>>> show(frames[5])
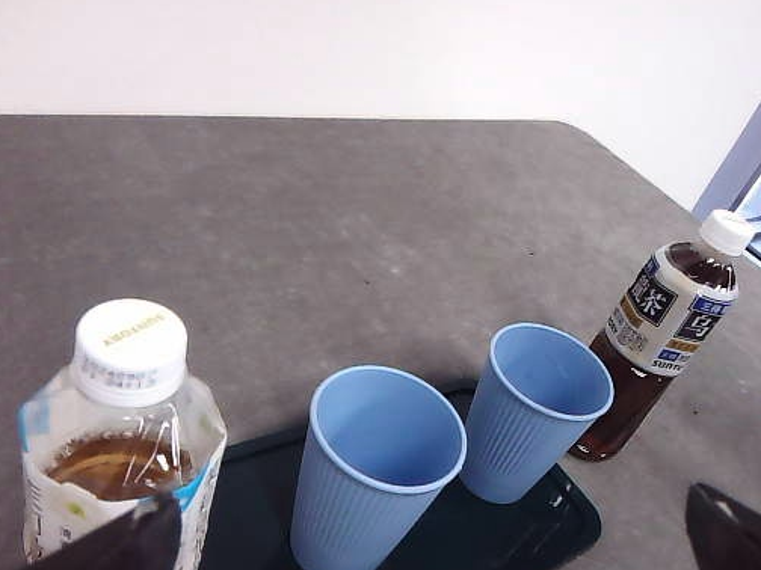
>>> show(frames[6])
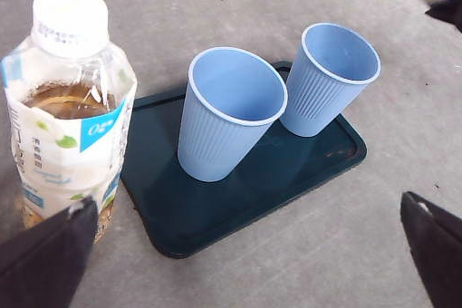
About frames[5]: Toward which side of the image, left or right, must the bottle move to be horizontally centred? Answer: left
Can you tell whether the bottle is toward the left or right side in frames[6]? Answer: left
